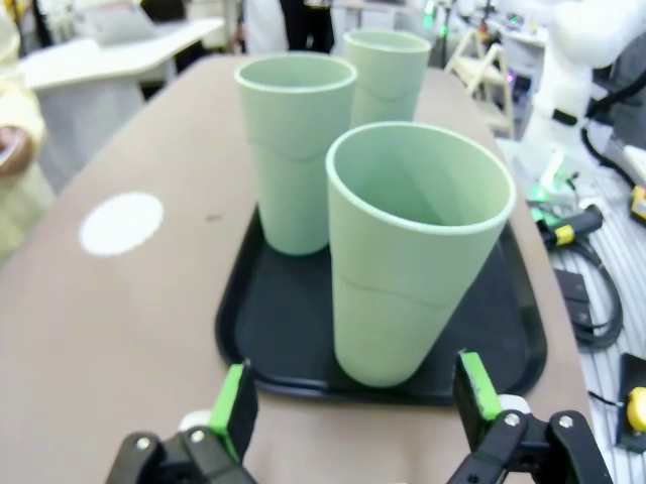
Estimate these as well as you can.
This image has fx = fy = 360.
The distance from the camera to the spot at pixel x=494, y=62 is 1.64 m.
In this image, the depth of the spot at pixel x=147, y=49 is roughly 0.93 m.
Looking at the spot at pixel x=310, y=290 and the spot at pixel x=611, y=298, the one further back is the spot at pixel x=611, y=298.
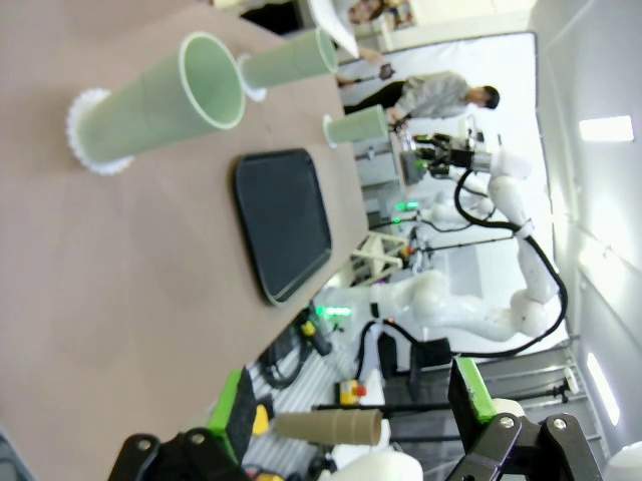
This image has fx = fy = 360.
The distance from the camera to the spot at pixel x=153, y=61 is 0.39 m.
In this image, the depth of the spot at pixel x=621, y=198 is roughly 2.19 m.
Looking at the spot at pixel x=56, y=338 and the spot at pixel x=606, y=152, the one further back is the spot at pixel x=606, y=152.
